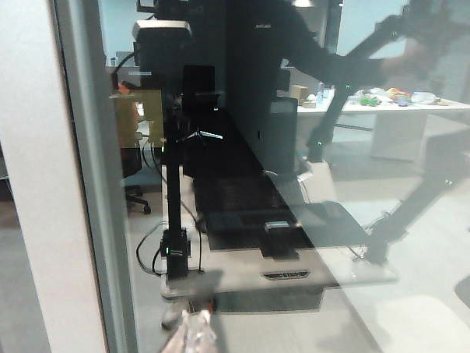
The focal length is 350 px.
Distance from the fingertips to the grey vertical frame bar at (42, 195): 141 mm.
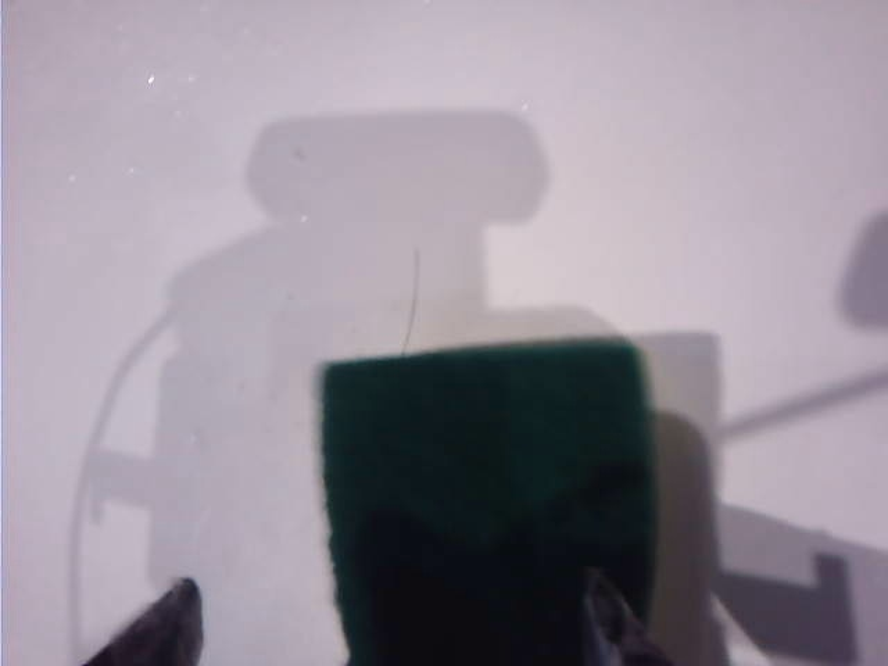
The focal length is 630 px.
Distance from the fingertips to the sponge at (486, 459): 41 mm.
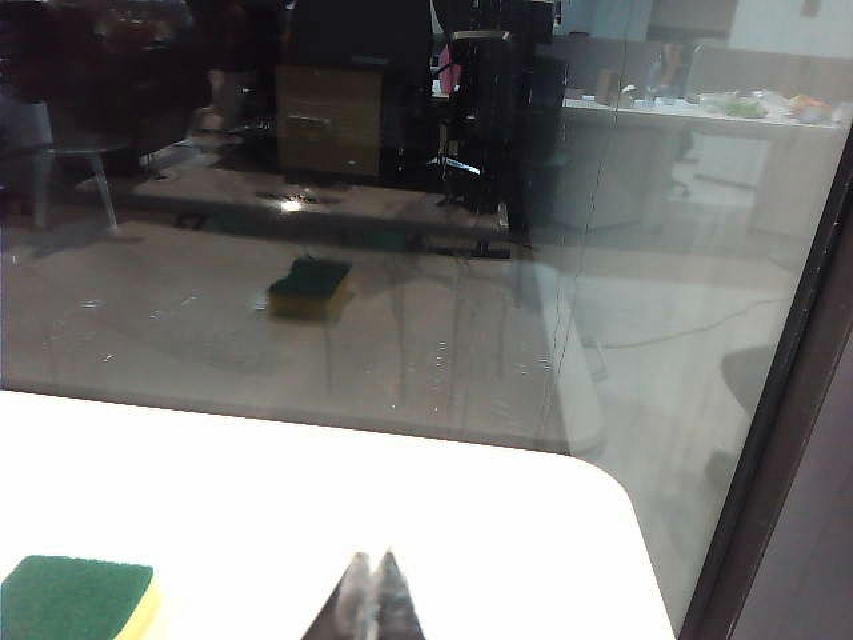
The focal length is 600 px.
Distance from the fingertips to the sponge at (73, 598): 274 mm.
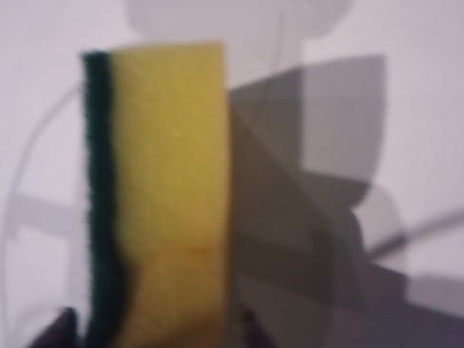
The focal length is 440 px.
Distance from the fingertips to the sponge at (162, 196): 25 mm.
